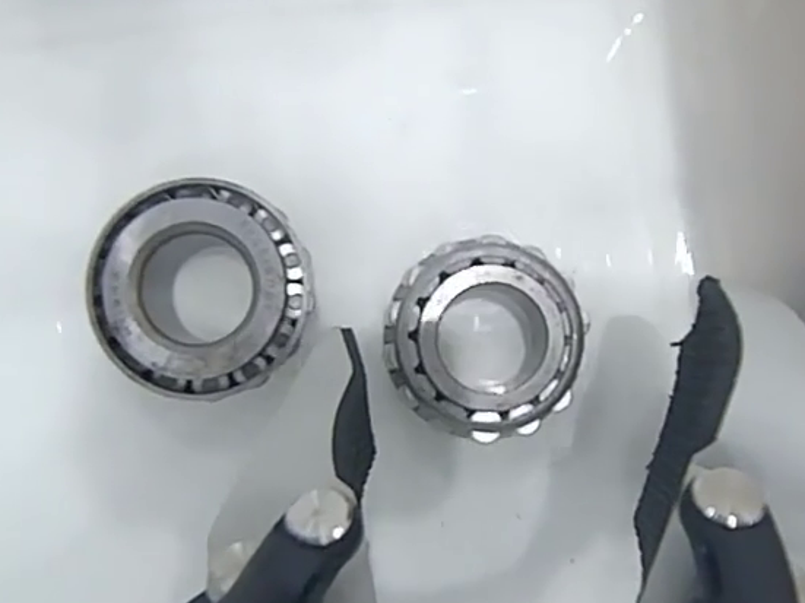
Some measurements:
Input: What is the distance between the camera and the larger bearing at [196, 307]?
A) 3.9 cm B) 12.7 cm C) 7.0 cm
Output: B
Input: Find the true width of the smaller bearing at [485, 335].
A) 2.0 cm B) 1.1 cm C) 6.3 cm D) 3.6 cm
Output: D
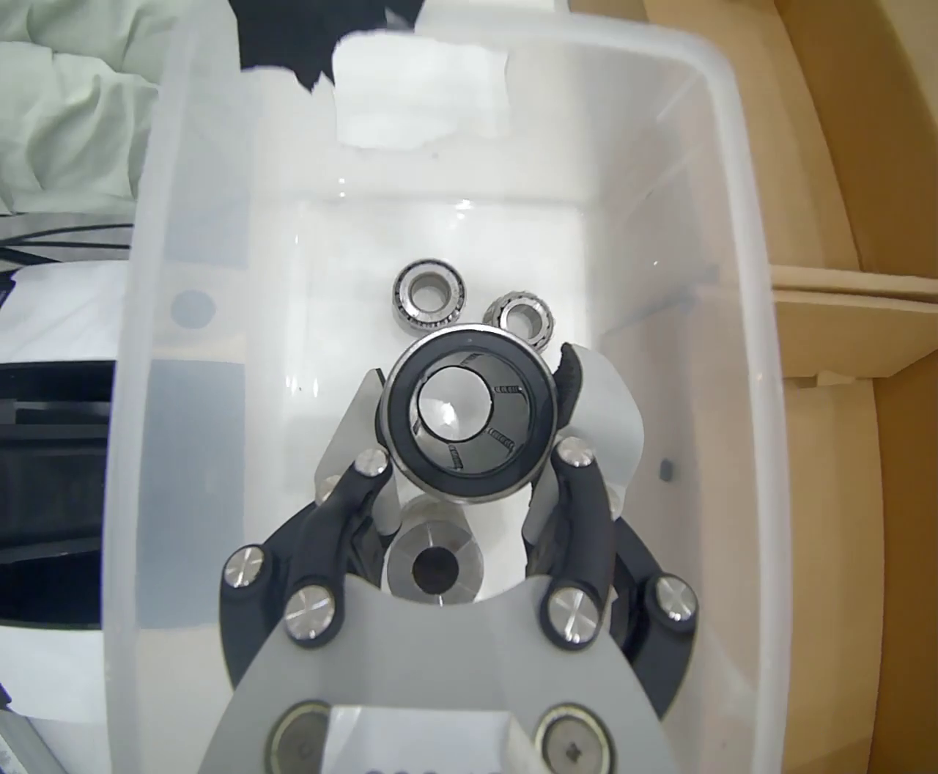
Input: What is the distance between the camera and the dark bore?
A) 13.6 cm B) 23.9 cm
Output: A
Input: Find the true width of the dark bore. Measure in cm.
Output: 1.8 cm
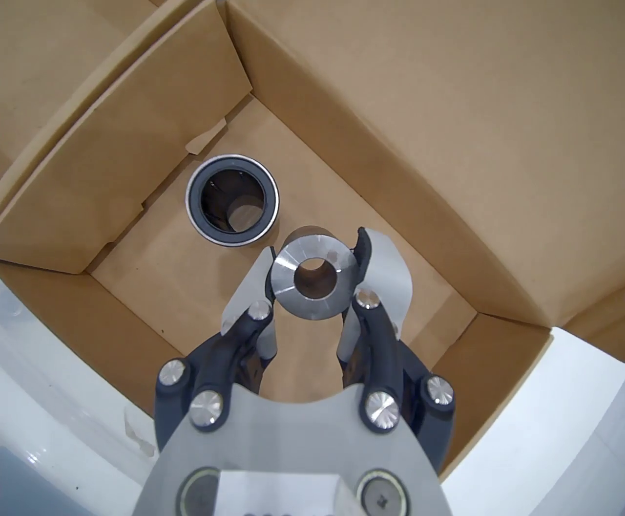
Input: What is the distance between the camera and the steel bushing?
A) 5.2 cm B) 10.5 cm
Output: B
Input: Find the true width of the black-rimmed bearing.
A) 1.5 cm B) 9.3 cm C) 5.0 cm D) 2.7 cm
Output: C
